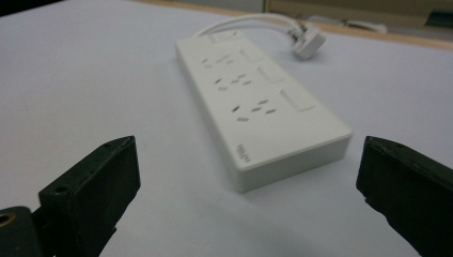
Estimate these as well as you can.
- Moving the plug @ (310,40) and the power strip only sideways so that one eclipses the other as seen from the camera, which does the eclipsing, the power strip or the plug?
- The power strip
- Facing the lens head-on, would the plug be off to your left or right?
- Left
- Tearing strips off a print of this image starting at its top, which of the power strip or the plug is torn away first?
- The plug
